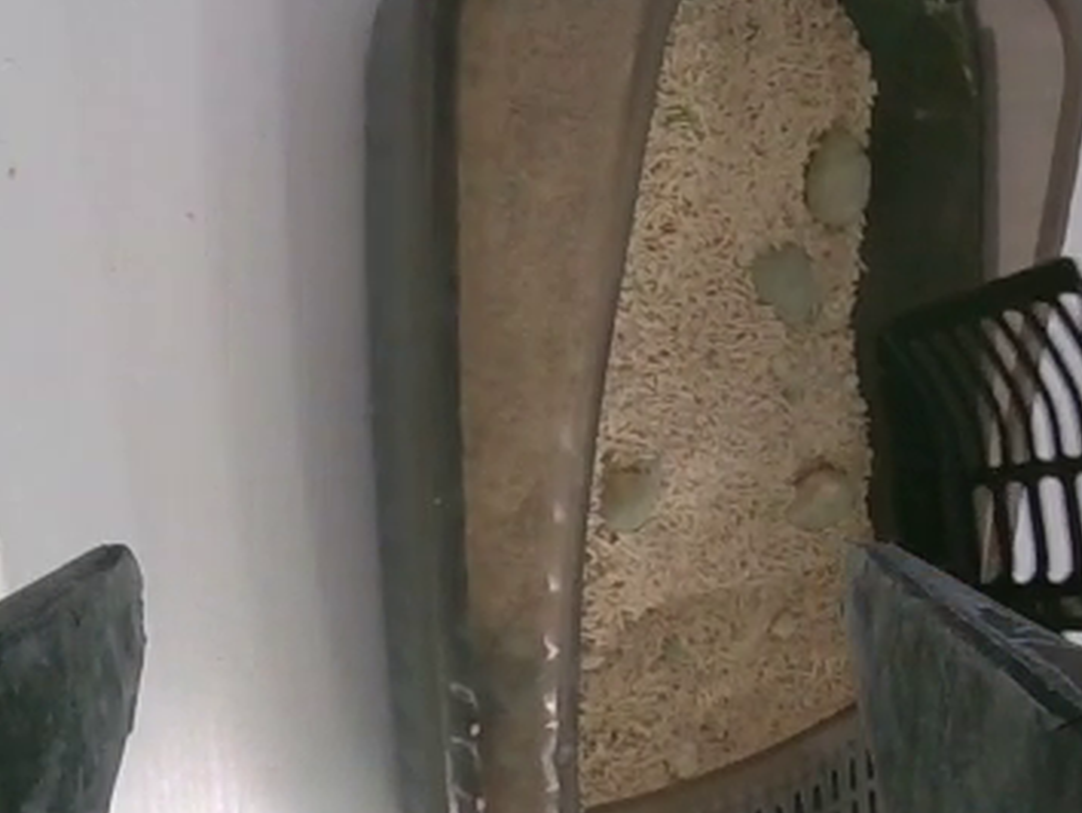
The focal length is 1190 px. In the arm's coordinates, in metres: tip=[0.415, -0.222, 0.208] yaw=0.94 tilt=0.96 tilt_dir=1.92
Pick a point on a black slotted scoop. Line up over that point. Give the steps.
Black slotted scoop: pixel (1010, 423)
Going straight down, the gripper lands at: (21, 430)
Error right in the picture: about 0.295 m
Error up in the picture: about -0.015 m
Picture right, in the arm's axes = (cos(yaw), sin(yaw)) = (cos(0.94), sin(0.94)) = (0.590, 0.808)
Picture up, in the arm's axes = (-sin(yaw), cos(yaw)) = (-0.808, 0.590)
Move = error right * picture right + error up * picture up = 0.295 * (0.590, 0.808) + (-0.015) * (-0.808, 0.590) = (0.186, 0.230) m
Goal = tip + move = (0.415, -0.222) + (0.186, 0.230) = (0.601, 0.008) m
Distance to move = sqrt(0.186^2 + 0.230^2) = 0.296 m
Lined up before the move (within 0.02 m)? 0.296 >= 0.02, so no
